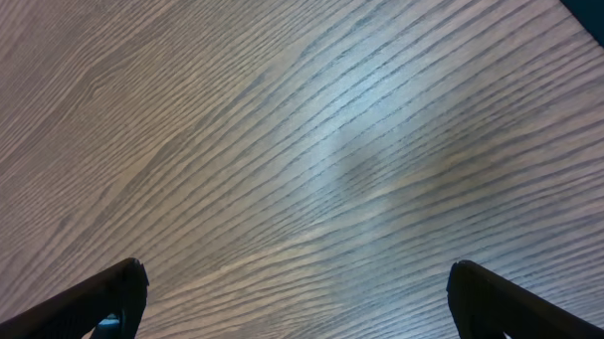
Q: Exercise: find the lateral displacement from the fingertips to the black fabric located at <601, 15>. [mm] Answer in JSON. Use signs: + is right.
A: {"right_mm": 170}
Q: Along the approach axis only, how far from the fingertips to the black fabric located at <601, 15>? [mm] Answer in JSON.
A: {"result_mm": 126}
